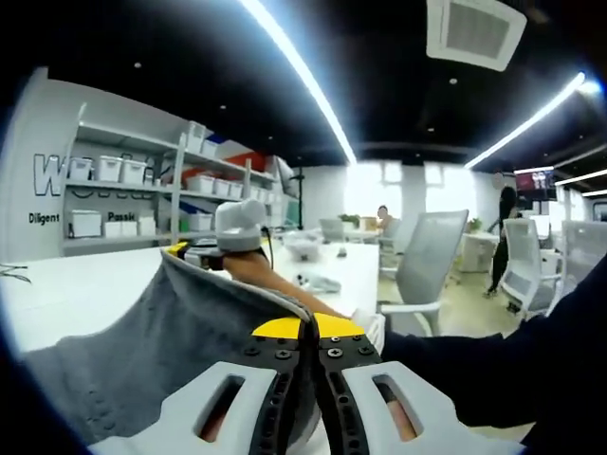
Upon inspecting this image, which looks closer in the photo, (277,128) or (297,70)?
(297,70)

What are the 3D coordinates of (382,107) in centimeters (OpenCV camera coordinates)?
(124.4, -198.4, 274.0)

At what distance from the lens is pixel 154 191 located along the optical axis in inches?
86.91

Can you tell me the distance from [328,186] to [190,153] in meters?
3.877

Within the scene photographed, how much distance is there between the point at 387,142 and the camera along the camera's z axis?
4087 millimetres

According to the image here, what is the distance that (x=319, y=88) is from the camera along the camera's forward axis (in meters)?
2.062

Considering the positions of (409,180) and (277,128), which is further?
(409,180)

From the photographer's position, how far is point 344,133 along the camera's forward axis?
3.865 m

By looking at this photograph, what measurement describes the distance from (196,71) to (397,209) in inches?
203.85

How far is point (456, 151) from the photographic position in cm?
373.0

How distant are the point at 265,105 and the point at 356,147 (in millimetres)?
2589

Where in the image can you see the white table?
(76,303)

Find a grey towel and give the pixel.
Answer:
(180, 341)

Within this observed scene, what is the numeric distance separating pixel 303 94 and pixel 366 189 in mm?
3276

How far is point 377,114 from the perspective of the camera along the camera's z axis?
298.8 cm

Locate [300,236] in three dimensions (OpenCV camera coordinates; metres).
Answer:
(-0.033, 0.041, 0.926)

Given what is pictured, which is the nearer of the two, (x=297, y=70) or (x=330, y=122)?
(x=297, y=70)

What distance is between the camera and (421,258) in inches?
30.20

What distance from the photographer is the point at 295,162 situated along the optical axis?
553.4cm
